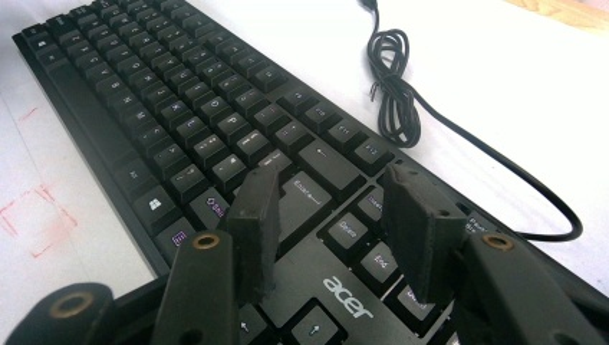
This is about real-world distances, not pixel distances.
Operator: Determine the distance from the spot at pixel [115, 122] to the spot at pixel [63, 239].
Robot: about 7.1 cm
Operator: Based on this photo, what's the distance between the spot at pixel [586, 97] and the spot at pixel [346, 186]?
Robot: about 19.6 cm
Operator: How far is the spot at pixel [115, 122] from me, looking through this camera?
Robot: about 18.7 cm
Operator: Which has the larger distance to the camera, the spot at pixel [75, 237] or the spot at pixel [586, 97]?
Robot: the spot at pixel [586, 97]
Operator: Estimate how far from the lens the spot at pixel [346, 186] is.
Robot: about 15.0 cm
Operator: Depth of the spot at pixel [178, 154] from the viewer?
Robot: about 16.5 cm
Operator: quick q: the spot at pixel [138, 58] farther from cam than the spot at pixel [63, 239]? Return a boolean.
Robot: true
Operator: What's the length of the vector from the spot at pixel [178, 154] to the spot at pixel [75, 237]?
Robot: about 6.8 cm
